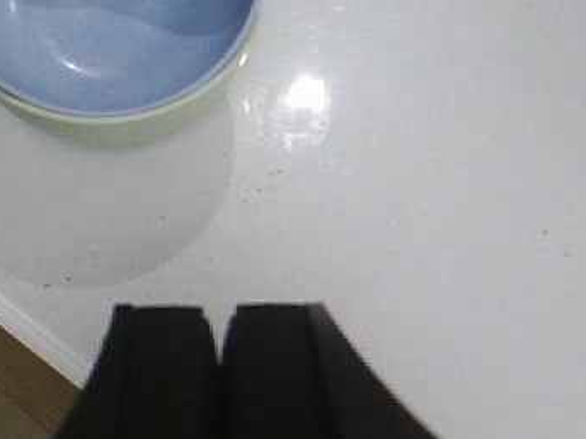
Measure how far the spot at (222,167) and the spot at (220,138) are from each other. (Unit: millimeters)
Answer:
approx 15mm
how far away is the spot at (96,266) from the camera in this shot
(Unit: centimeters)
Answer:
35.7cm or so.
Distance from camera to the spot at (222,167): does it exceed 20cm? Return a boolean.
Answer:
true
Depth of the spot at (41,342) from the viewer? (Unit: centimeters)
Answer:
Estimated at 34.4cm.
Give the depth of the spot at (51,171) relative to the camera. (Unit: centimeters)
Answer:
Close to 37.3cm.
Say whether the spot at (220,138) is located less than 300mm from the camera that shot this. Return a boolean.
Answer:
false
